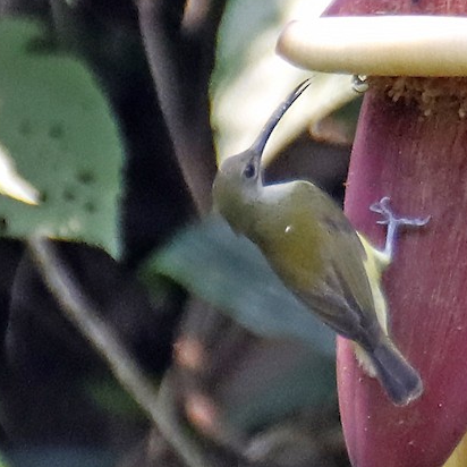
Input: Give me the range from the camera to the olive-green bird.
Output: ~115.5 cm
Input: How far do you reckon point (408, 257) is from the olive-green bird near (319, 254)?
Output: ~16.1 cm
Input: Guess how far point (456, 252) is from the lens.
Output: ~99.7 cm
Input: I'd like the distance from the camera to point (417, 385).
Output: ~99.1 cm
Input: Camera-to-point (429, 134) range?
Output: ~100.0 cm
Input: Where along the depth axis is point (408, 257), counting from the camera?
Output: ~99.9 cm
